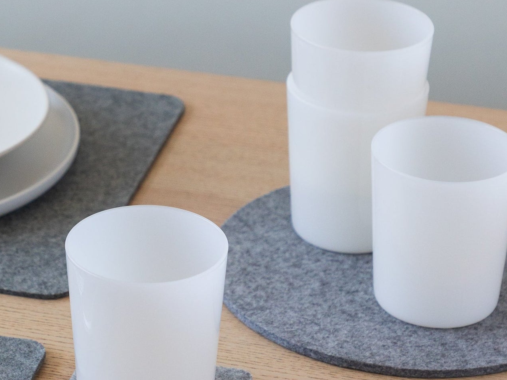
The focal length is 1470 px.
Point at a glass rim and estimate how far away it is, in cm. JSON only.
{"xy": [154, 208], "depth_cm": 75.4}
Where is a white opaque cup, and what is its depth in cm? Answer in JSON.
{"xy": [146, 318], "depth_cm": 70.1}
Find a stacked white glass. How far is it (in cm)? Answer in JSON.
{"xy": [348, 107], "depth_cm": 85.3}
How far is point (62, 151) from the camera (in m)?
0.989
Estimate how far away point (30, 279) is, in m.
0.870
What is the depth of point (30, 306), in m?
0.853
